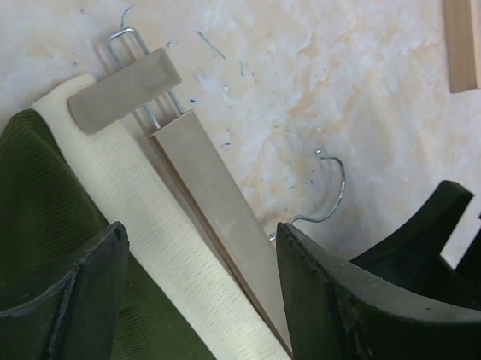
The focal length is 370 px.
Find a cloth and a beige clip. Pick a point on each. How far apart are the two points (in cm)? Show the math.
Cloth: pixel (124, 185), depth ≈ 19.9 cm
Beige clip: pixel (111, 99), depth ≈ 18.9 cm
Gap in the image plane ≈ 4.4 cm
Depth gap = 19.9 - 18.9 = 1.0 cm
Straight-line distance = sqrt(gap in the image plane^2 + depth gap^2) = sqrt(4.4^2 + 1.0^2) = 4.5 cm
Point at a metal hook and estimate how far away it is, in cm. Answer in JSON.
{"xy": [322, 155], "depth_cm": 27.6}
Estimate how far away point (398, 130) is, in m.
0.33
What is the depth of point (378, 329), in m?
0.06
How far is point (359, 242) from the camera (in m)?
0.29
